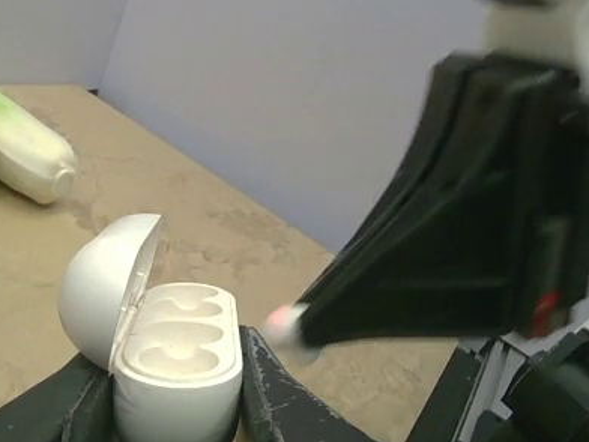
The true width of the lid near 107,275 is 0.6 inches.
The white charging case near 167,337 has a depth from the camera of 4.5 inches.
